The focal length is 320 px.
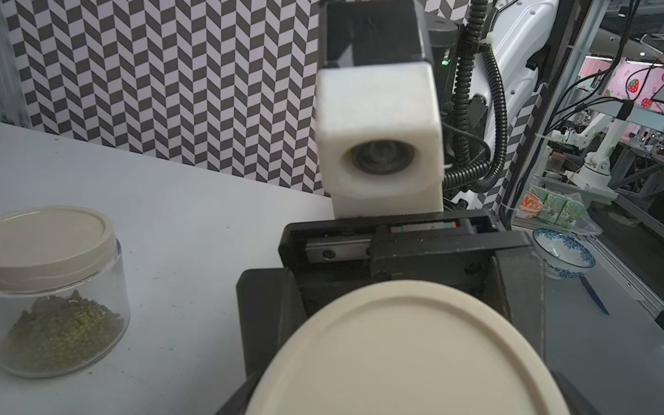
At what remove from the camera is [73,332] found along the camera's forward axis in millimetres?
293

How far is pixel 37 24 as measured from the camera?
63.9cm

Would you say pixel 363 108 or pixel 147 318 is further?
pixel 147 318

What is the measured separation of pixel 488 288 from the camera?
0.416ft

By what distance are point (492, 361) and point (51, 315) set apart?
317 mm

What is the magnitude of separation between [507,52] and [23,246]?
415 mm

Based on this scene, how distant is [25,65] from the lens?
673mm

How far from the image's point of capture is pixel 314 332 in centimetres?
8.0

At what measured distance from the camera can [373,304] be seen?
0.08m

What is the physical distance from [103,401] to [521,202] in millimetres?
785

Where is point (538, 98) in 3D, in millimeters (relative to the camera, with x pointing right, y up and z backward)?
(422, 209, -580)

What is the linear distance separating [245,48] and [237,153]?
7.72 inches

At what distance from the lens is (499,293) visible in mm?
116

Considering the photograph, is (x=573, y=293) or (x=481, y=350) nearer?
(x=481, y=350)

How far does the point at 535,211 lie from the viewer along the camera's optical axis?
0.71 meters

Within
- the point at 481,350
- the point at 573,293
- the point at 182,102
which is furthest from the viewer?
the point at 182,102

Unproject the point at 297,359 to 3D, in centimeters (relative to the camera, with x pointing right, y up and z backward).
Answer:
(-0.7, -3.3, -7.7)

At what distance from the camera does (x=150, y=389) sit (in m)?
0.31

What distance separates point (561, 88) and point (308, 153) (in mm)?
521

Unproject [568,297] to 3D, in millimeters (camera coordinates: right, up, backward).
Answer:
(407, -145, -490)

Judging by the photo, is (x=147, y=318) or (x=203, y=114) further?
(x=203, y=114)

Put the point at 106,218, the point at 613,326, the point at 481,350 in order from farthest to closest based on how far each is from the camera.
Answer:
the point at 613,326 → the point at 106,218 → the point at 481,350

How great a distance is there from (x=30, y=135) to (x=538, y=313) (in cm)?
81.3
